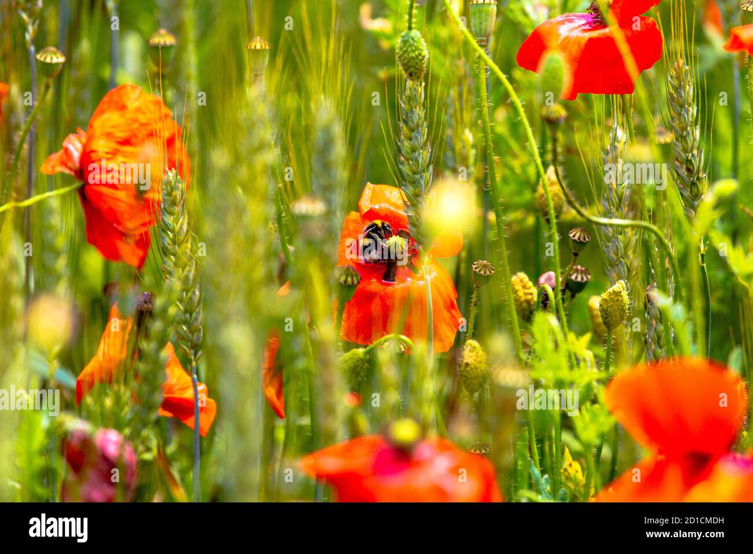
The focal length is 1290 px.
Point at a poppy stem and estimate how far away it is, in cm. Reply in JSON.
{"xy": [497, 213], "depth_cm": 51.3}
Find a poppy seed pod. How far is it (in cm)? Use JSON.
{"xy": [473, 367], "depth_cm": 48.6}
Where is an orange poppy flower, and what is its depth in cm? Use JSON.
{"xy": [404, 473], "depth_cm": 38.6}
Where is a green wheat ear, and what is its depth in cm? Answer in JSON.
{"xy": [181, 266], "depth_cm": 46.0}
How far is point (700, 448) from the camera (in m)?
0.41
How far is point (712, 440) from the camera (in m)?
0.41
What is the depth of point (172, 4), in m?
0.61
